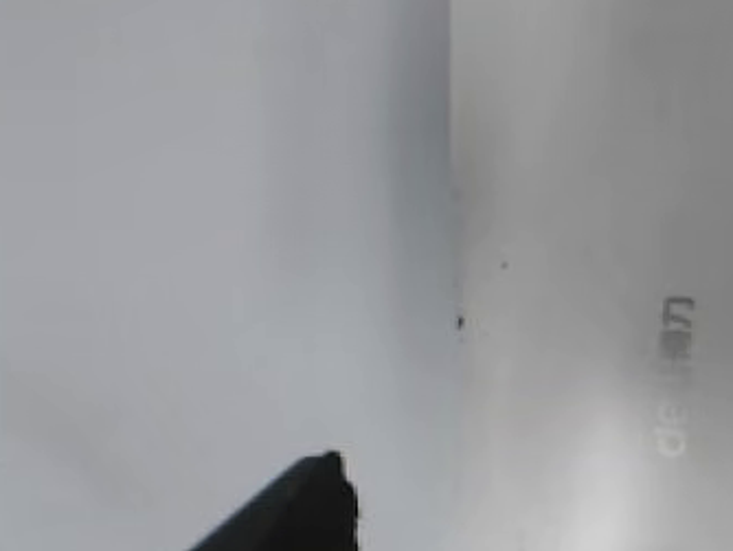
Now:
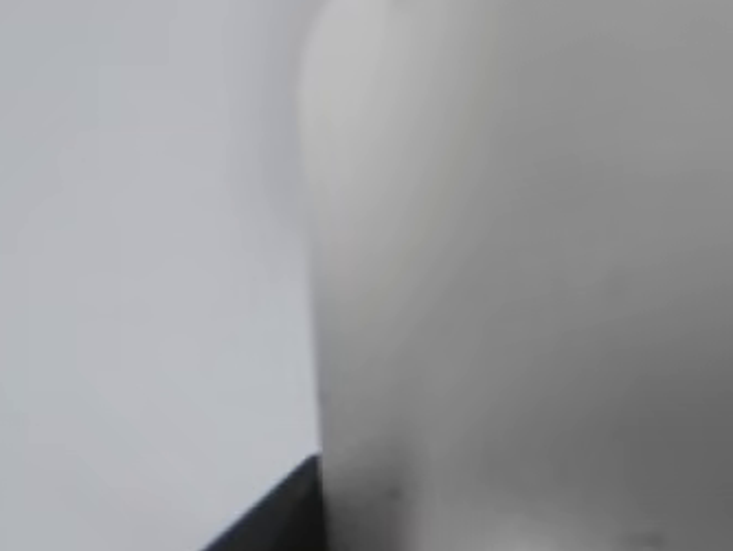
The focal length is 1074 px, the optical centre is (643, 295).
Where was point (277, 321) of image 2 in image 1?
[163, 155]
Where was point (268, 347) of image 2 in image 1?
[156, 185]
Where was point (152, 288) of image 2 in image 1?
[27, 123]
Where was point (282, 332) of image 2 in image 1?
[169, 167]
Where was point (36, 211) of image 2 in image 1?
out of view
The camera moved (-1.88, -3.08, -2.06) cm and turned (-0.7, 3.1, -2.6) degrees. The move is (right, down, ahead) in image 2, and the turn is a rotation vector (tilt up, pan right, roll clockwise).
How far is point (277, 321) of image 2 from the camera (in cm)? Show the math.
In image 1: (163, 155)
Lens distortion: small
Without the rotation = (163, 155) rotated by (0.7, -3.1, 2.6) degrees = (98, 114)
Disparity in y = 114 − 321 = -207 px
Pixels from centre = 114 − 295 = -181 px
Depth = (focal length × move down − pixels from centre × move ahead) ÷ disparity = (1074 × (-3.08) − (-181) × (-2.06)) ÷ (-207) = (-3307.92 − 372.86) ÷ (-207) = -3680.78 ÷ (-207) = 17.8 cm
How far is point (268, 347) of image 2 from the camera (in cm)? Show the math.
In image 1: (156, 185)
Lens distortion: small
Without the rotation = (156, 185) rotated by (0.7, -3.1, 2.6) degrees = (89, 145)
Disparity in y = 145 − 347 = -202 px
Pixels from centre = 145 − 295 = -150 px
Depth = (focal length × move down − pixels from centre × move ahead) ÷ disparity = (1074 × (-3.08) − (-150) × (-2.06)) ÷ (-202) = (-3307.92 − 309) ÷ (-202) = -3616.92 ÷ (-202) = 17.9 cm
